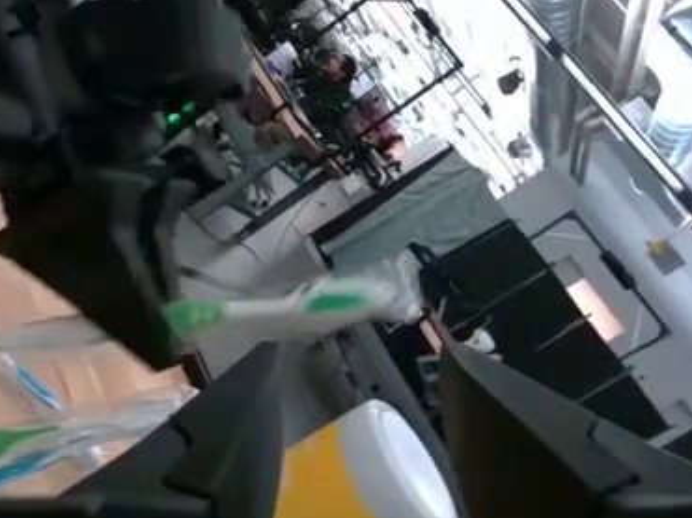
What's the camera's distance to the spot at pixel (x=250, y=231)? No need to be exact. approx. 4.1 m
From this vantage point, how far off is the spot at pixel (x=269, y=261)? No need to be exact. approx. 4.2 m
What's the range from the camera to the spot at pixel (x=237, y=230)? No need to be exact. approx. 3.9 m
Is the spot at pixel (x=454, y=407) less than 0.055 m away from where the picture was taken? no
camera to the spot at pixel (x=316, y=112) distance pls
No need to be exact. approx. 3.7 m
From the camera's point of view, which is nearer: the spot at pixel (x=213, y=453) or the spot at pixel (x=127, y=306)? the spot at pixel (x=213, y=453)
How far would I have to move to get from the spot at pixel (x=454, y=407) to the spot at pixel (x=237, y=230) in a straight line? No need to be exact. approx. 3.9 m
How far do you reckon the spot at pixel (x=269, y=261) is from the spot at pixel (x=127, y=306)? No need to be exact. approx. 3.9 m
